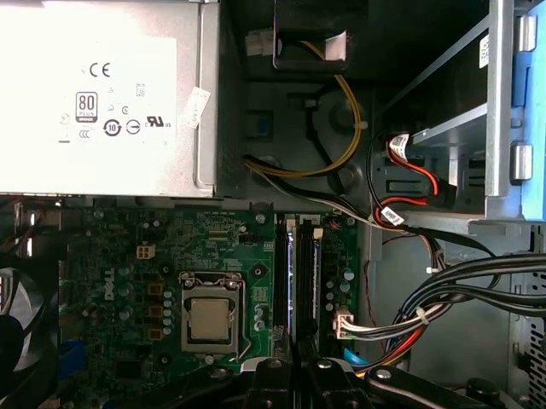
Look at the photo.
required jaw opening for the CPU socket at column 213, row 313 - 4.9 centimetres
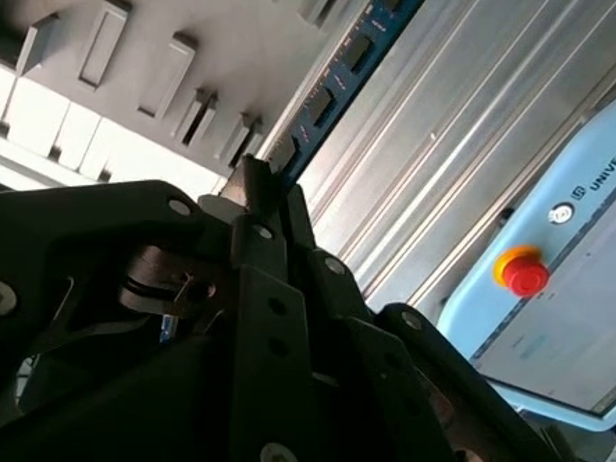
required jaw opening for the red button at column 526, row 276 - 2.9 centimetres
